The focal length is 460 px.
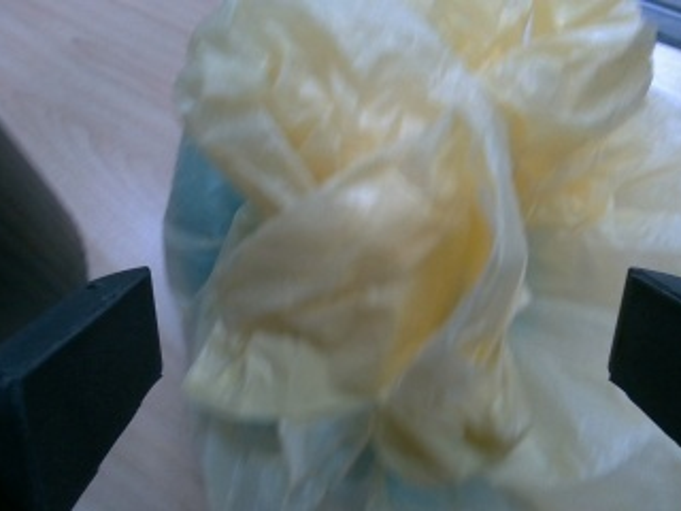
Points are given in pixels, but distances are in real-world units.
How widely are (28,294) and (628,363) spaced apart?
0.698ft

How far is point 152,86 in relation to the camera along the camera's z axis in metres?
0.288

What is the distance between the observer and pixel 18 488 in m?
0.057

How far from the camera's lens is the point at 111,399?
0.238ft

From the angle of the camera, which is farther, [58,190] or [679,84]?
[679,84]

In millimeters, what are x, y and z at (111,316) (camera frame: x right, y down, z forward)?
(-36, 9, 72)

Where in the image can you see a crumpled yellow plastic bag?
(403, 256)

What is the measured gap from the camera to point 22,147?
264mm

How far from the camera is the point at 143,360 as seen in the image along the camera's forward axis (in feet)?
0.267

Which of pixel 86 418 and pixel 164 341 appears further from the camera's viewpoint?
pixel 164 341

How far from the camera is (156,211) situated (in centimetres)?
24.7

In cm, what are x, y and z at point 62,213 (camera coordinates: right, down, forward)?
(-13.9, -2.1, 22.9)

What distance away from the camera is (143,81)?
290 mm

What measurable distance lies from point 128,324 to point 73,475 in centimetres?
2.3

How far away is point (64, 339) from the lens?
0.062 meters

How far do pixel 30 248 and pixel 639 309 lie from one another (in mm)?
212
